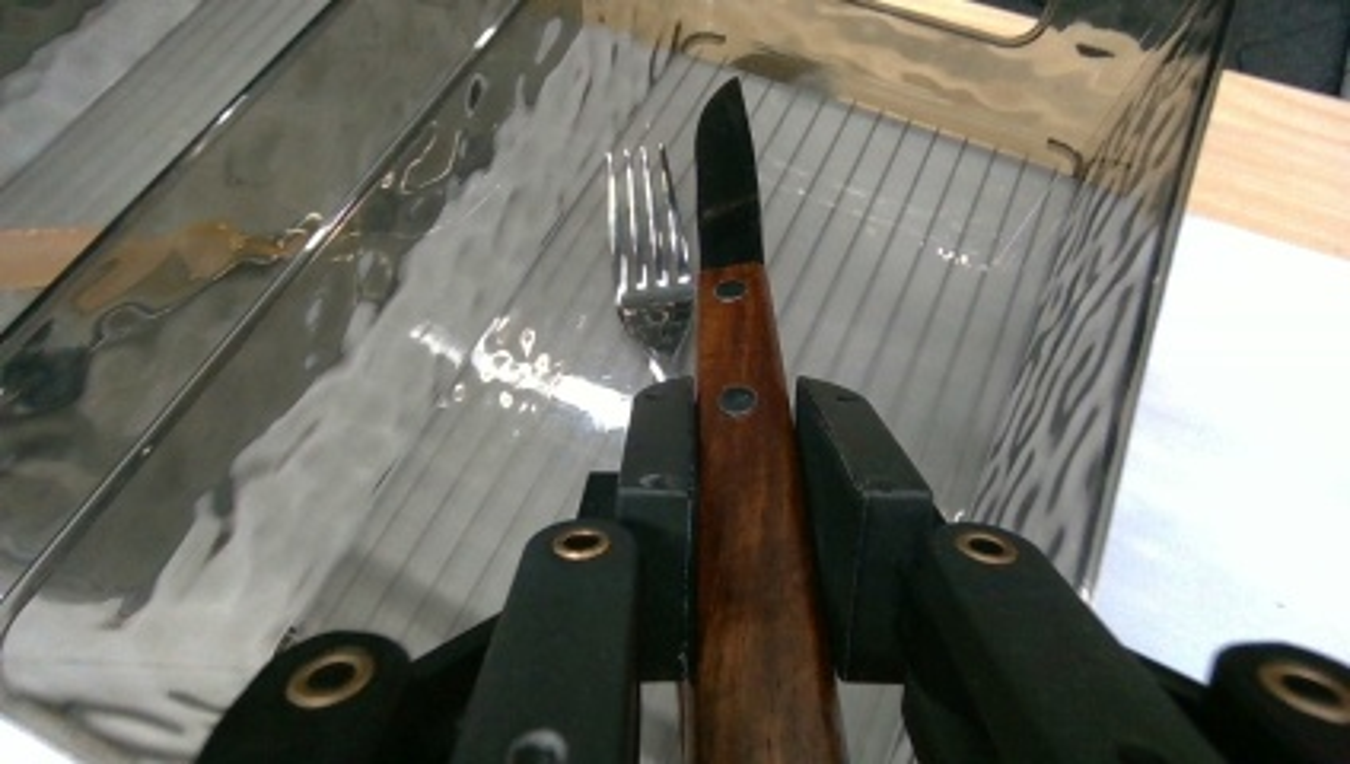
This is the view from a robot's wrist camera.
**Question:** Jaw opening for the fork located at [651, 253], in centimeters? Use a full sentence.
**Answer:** Side to side, the width of the fork located at [651, 253] is about 2.4 cm.

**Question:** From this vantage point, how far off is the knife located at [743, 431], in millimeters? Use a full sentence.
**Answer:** Relative to the camera, the knife located at [743, 431] sits at a depth of 92 mm.

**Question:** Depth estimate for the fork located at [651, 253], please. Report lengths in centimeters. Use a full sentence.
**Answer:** The estimated depth of the fork located at [651, 253] from the camera is 22.2 cm.

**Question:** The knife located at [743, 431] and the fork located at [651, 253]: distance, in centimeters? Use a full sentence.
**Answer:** Going straight from the knife located at [743, 431] to the fork located at [651, 253] covers 13.9 cm.

